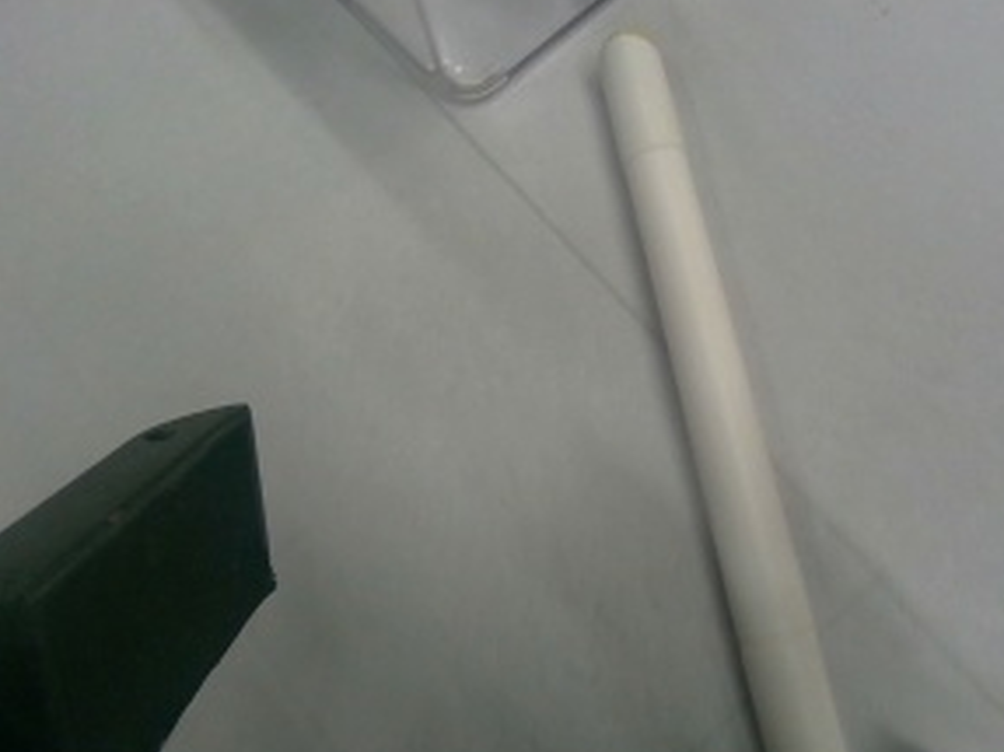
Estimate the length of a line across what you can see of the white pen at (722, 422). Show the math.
True span: about 1.3 cm
Opposite edges: (685, 432), (756, 414)
Span in pixels = sqrt((756 - 685)^2 + (432 - 414)^2) = 73 px
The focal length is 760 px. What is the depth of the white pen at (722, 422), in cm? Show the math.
Depth = focal length * true span / span in pixels = 760 * 1.3 / 73 = 13.5 cm
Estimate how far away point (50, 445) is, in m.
0.15
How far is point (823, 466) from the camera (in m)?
0.14
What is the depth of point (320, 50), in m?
0.17
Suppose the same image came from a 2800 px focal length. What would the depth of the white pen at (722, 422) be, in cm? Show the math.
Depth = focal length * true span / span in pixels = 2800 * 1.3 / 73 = 49.9 cm
